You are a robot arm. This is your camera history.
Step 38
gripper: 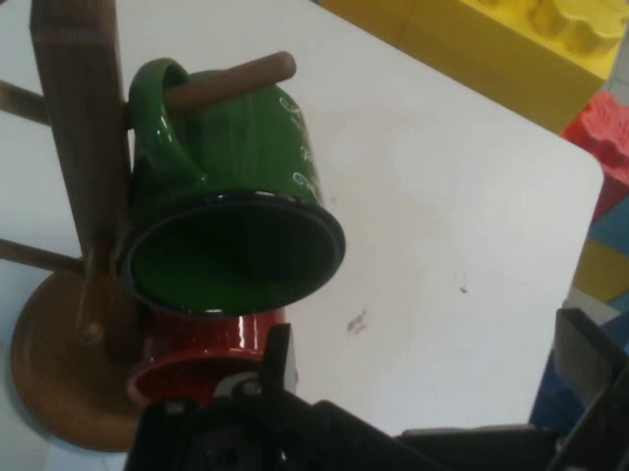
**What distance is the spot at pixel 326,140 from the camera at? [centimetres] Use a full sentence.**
The spot at pixel 326,140 has a depth from the camera of 56.8 cm.

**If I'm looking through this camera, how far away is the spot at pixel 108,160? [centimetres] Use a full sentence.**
The spot at pixel 108,160 appears at a camera distance of 20.7 cm.

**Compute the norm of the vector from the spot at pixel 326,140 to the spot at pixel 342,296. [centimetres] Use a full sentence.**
Going straight from the spot at pixel 326,140 to the spot at pixel 342,296 covers 16.1 cm.

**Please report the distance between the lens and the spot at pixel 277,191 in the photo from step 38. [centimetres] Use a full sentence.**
From the lens, the spot at pixel 277,191 in the photo from step 38 is about 20.8 cm away.

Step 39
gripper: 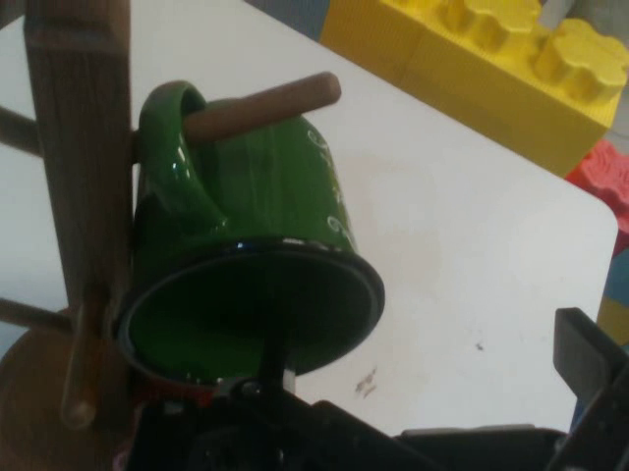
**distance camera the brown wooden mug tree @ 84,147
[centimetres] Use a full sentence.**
Looking through the camera, the brown wooden mug tree @ 84,147 is about 15.2 cm away.

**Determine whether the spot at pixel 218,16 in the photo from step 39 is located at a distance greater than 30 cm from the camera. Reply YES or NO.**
YES.

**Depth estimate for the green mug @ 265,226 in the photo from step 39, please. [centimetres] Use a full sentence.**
From the lens, the green mug @ 265,226 in the photo from step 39 is about 17.3 cm away.

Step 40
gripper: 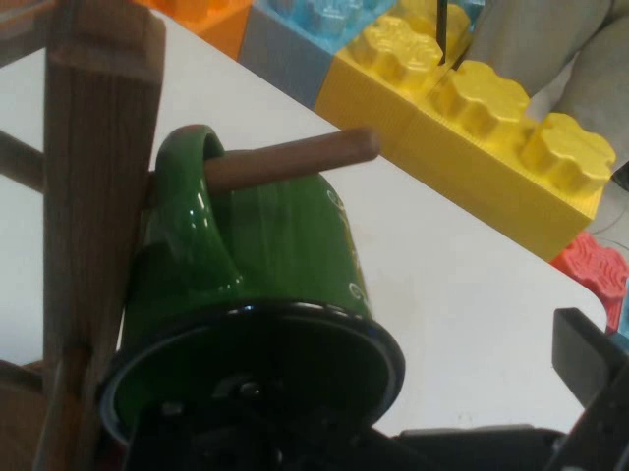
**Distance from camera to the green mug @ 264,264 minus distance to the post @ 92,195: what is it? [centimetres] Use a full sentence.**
With the post @ 92,195 set to zero depth, the green mug @ 264,264 sits at 2.4 cm.

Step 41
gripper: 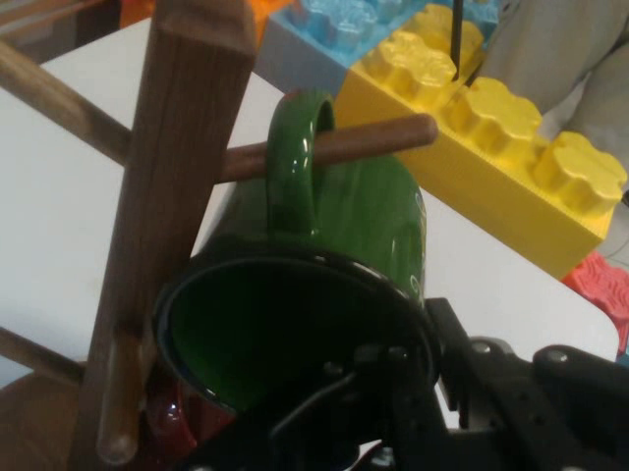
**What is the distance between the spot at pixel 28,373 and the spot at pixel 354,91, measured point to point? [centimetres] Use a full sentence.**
From the spot at pixel 28,373 to the spot at pixel 354,91 it is 68.4 cm.

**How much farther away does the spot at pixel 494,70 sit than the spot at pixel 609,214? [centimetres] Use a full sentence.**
Taking the spot at pixel 609,214 as the reference, the spot at pixel 494,70 is farther away by 16.3 cm.

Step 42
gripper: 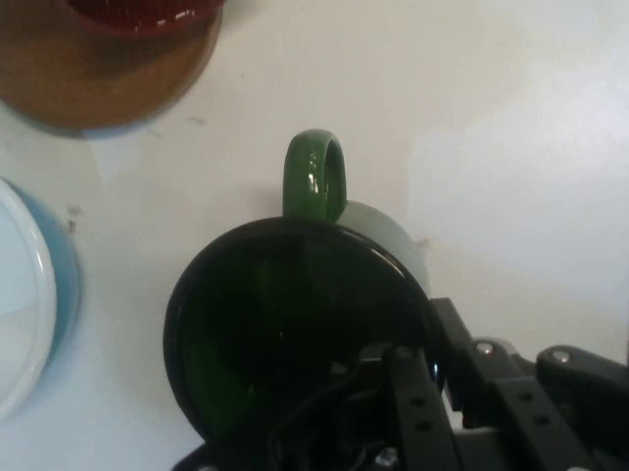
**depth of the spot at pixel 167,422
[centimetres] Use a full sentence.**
The distance from the camera to the spot at pixel 167,422 comes out to 33.6 cm.

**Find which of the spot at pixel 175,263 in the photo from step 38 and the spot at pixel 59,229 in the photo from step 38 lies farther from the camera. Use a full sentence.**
Of the spot at pixel 175,263 in the photo from step 38 and the spot at pixel 59,229 in the photo from step 38, the one farther from the camera is the spot at pixel 59,229 in the photo from step 38.

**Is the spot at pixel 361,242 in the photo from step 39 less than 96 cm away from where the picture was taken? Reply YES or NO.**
YES.

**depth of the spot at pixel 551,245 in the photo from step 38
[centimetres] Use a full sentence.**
The spot at pixel 551,245 in the photo from step 38 sits 56.5 cm from the camera.

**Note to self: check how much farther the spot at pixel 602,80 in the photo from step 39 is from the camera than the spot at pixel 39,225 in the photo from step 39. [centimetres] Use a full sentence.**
The difference in camera distance, the spot at pixel 602,80 in the photo from step 39 minus the spot at pixel 39,225 in the photo from step 39, is 39.4 cm.

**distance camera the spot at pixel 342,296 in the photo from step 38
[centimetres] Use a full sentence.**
The photo places the spot at pixel 342,296 in the photo from step 38 at a depth of 49.3 cm.

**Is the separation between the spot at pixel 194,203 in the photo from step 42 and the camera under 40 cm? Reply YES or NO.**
YES.

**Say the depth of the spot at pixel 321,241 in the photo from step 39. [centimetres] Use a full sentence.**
The z-distance from the camera to the spot at pixel 321,241 in the photo from step 39 is 17.5 cm.

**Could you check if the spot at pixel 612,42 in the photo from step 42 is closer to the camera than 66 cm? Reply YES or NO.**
YES.

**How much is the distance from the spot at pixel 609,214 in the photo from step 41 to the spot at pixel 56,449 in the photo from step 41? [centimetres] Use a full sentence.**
The estimated distance from the spot at pixel 56,449 in the photo from step 41 to the spot at pixel 609,214 in the photo from step 41 is 82.8 cm.

